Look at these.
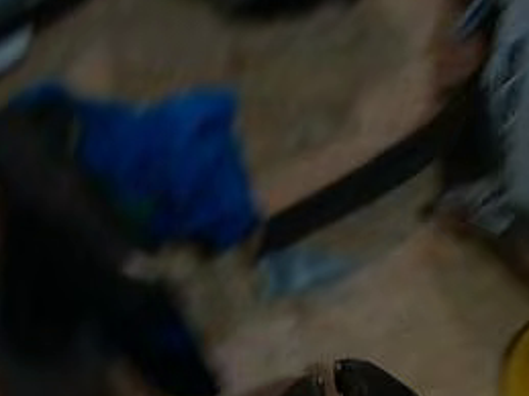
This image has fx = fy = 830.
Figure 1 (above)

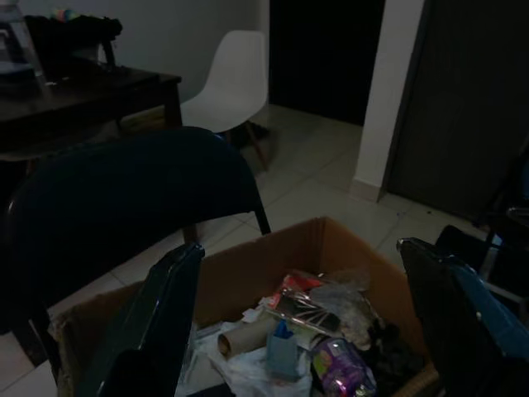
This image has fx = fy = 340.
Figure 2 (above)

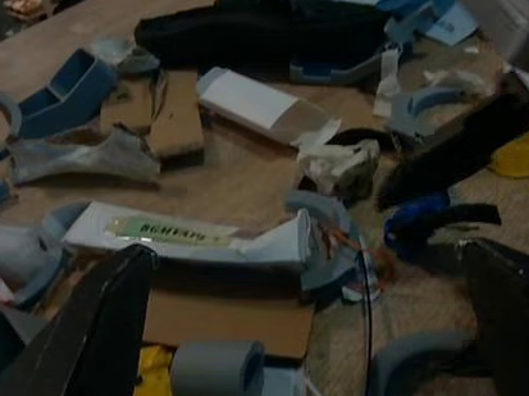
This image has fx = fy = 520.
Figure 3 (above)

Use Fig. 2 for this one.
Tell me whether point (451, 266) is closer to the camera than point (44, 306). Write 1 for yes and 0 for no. 1
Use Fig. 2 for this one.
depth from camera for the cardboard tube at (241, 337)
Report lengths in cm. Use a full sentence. Along the camera's viewing axis, the cardboard tube at (241, 337) is 50 centimetres out.
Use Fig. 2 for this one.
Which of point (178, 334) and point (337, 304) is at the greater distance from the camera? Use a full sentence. Comparing how far point (178, 334) and point (337, 304) are from the camera, the farther is point (337, 304).
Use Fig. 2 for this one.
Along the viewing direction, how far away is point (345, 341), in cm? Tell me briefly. Looking through the camera, point (345, 341) is about 49 centimetres away.
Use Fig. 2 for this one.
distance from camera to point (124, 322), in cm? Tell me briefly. The picture puts point (124, 322) at a depth of 7 centimetres.
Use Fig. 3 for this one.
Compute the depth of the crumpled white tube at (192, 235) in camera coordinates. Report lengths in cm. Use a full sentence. The crumpled white tube at (192, 235) appears at a camera distance of 25 centimetres.
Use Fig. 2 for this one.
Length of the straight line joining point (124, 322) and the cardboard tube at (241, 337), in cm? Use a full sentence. The straight-line distance between point (124, 322) and the cardboard tube at (241, 337) is 47 centimetres.
